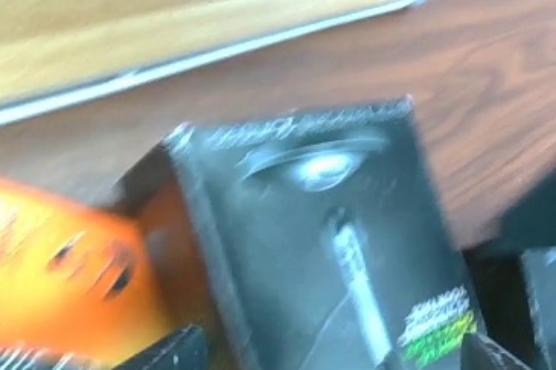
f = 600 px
Question: Does the pack at pixel column 338, row 290 fall inside a 51 millimeters band around the gripper's pointing axis? (Note: this means at most that distance away.)
Answer: Yes

Question: The orange box at pixel column 3, row 274: which way does the pack at pixel column 338, row 290 have to move to get there, right or left?
Answer: Left

